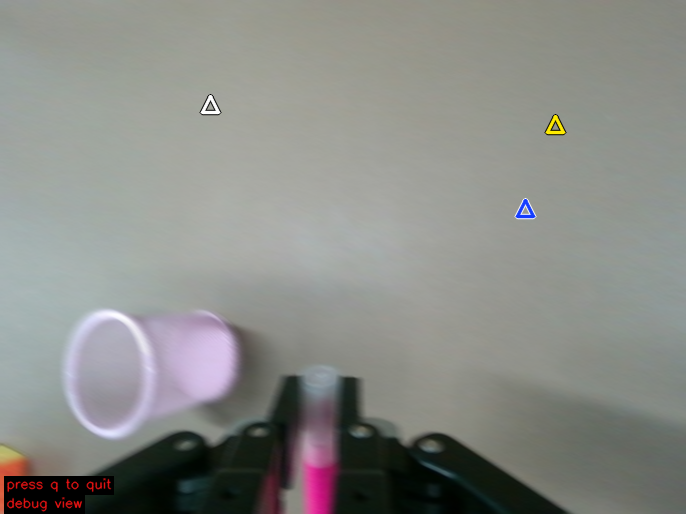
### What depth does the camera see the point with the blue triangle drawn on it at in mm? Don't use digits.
two hundred eighty-two millimetres

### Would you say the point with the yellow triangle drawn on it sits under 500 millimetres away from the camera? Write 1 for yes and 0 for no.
1

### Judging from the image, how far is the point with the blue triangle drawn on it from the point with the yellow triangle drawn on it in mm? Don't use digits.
fifty-nine millimetres

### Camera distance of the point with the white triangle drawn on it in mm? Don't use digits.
four hundred four millimetres

